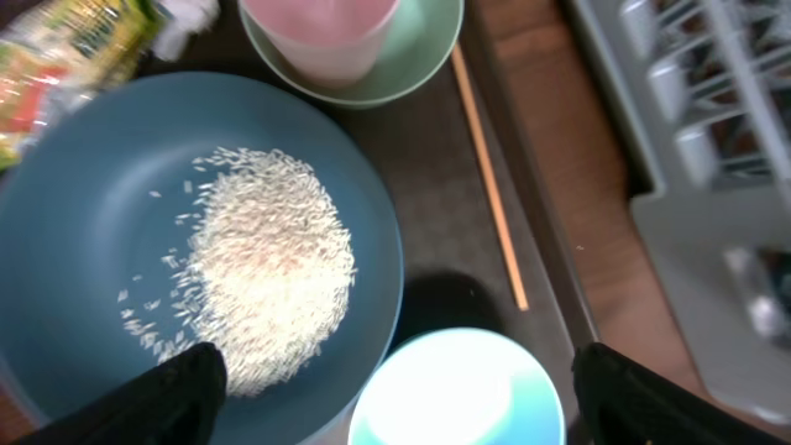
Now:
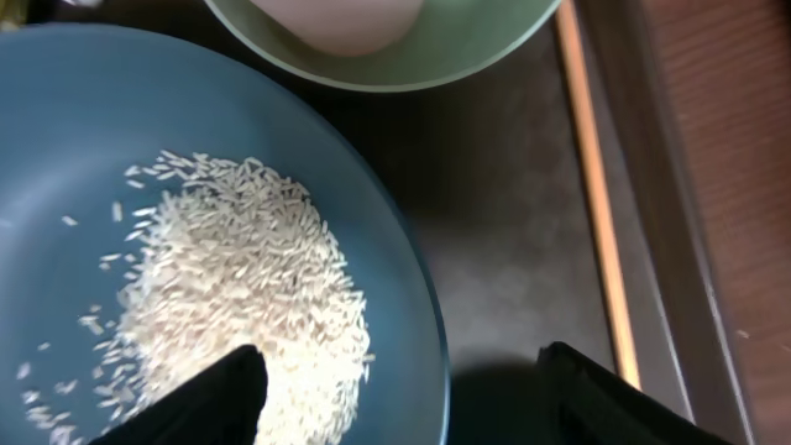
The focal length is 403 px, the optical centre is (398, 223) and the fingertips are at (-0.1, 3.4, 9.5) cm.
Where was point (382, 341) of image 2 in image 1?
[364, 258]
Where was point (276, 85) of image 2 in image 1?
[301, 101]
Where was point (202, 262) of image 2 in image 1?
[246, 214]
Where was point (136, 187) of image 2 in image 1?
[200, 170]
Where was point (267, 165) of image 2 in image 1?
[286, 153]
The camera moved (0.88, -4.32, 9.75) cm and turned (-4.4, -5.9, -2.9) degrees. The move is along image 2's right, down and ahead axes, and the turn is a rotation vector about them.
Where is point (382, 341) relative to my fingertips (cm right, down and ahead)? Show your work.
In image 1: (364, 258)
Lens distortion: small
With the camera's turn undone = (364, 258) rotated by (4.4, 5.9, 2.9) degrees = (405, 226)
Disparity in y = 226 - 341 = -115 px
Pixels from centre = 226 - 223 = 3 px
Depth = (focal length * move down - pixels from centre * move ahead) / disparity = (403 * (-4.32) - 3 * 9.75) / (-115) = (-1740.96 - 29.25) / (-115) = -1770.21 / (-115) = 15.4 cm
Right of the camera = (x - centre x) * depth / focal length = (382 - 398) * 15.4 / 403 = -0.6 cm
Down from the camera = (y - centre y) * depth / focal length = (341 - 223) * 15.4 / 403 = 4.5 cm
From the fingertips = (right, down, depth) - fingertips = (-0.6, 4.5, 15.4) - (-0.1, 3.4, 9.5) = (-0.5, 1.1, 5.9) cm
Would the fingertips close on that exact spot? no
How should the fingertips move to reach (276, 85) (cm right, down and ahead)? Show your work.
In image 1: (301, 101)
Lens distortion: small
With the camera's turn undone = (301, 101) rotated by (4.4, 5.9, 2.9) degrees = (349, 65)
Disparity in x = 349 - 276 = 73 px
Pixels from centre = 349 - 398 = -49 px
Depth = (focal length * move right - pixels from centre * move ahead) / disparity = (403 * 0.88 - (-49) * 9.75) / 73 = (354.64 - (-477.75)) / 73 = 832.39 / 73 = 11.4 cm
Right of the camera = (x - centre x) * depth / focal length = (276 - 398) * 11.4 / 403 = -3.5 cm
Down from the camera = (y - centre y) * depth / focal length = (85 - 223) * 11.4 / 403 = -3.9 cm
From the fingertips = (right, down, depth) - fingertips = (-3.5, -3.9, 11.4) - (-0.1, 3.4, 9.5) = (-3.4, -7.3, 1.9) cm
Would the fingertips close on that exact spot? no
